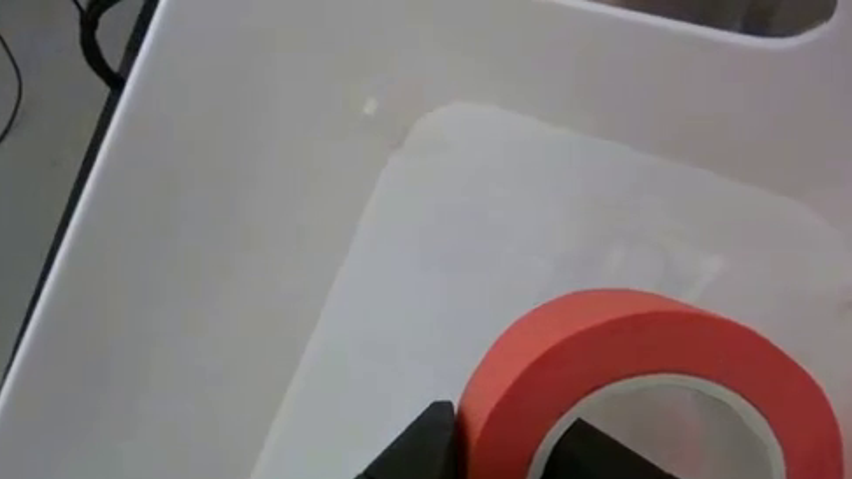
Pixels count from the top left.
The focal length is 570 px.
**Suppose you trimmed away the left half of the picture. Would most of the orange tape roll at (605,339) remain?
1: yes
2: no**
1: yes

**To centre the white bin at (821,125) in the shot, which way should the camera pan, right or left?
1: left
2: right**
2: right

